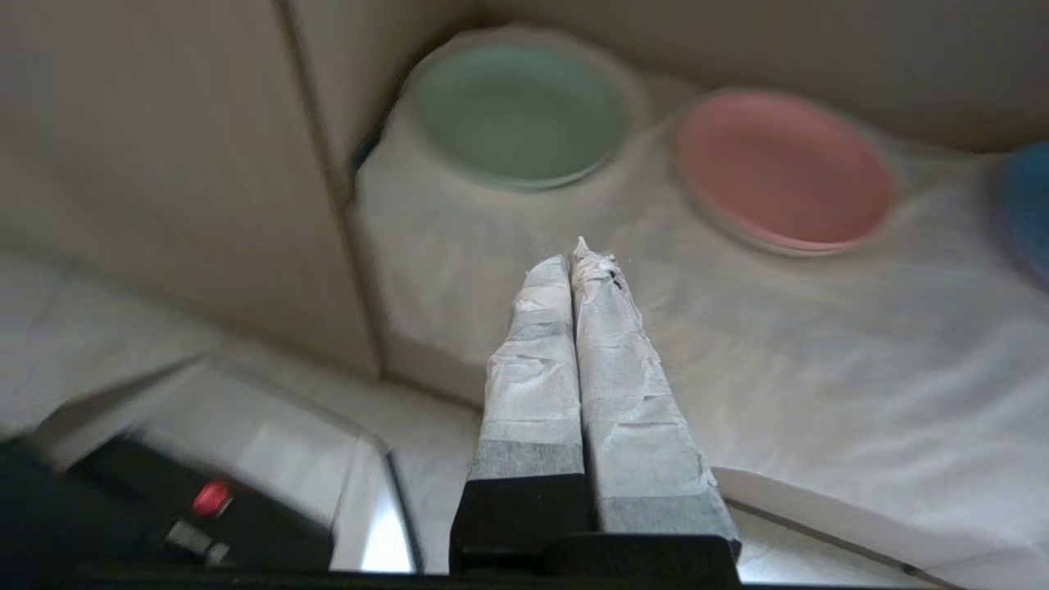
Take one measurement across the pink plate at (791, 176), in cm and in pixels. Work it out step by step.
True size ≈ 18.7 cm
Edge pixels: (680, 122), (884, 221)
Size in the image = √((884 - 680)² + (221 - 122)²) = 227 px
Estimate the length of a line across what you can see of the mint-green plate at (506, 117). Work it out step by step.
True size ≈ 19.8 cm
Edge pixels: (415, 117), (624, 117)
Size in the image = 624 - 415 = 209 px
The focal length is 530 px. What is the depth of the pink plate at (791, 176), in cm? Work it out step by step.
Distance from the camera = focal length · true size / size in the image = 530 · 18.7 / 227 = 43.7 cm
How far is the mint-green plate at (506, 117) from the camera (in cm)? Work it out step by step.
Distance from the camera = focal length · true size / size in the image = 530 · 19.8 / 209 = 50.2 cm
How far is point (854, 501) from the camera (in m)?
0.553
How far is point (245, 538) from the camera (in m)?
0.497
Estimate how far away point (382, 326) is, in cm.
67.0
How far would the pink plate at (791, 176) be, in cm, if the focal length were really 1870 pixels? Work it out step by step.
Distance from the camera = focal length · true size / size in the image = 1870 · 18.7 / 227 = 154.0 cm
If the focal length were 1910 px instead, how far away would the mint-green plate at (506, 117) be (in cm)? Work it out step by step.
Distance from the camera = focal length · true size / size in the image = 1910 · 19.8 / 209 = 180.9 cm
